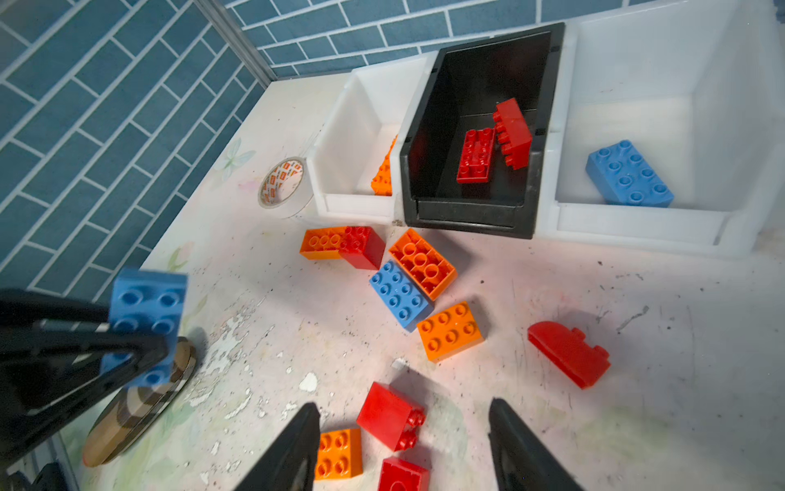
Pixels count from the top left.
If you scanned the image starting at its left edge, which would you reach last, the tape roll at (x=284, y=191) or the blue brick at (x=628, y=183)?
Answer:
the blue brick
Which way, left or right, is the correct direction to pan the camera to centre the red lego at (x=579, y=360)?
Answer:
right
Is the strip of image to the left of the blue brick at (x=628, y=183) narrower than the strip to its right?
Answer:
no
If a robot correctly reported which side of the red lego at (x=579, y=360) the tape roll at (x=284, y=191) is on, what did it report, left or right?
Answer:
left
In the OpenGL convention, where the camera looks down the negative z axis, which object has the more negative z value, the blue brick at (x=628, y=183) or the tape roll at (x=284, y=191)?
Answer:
the tape roll
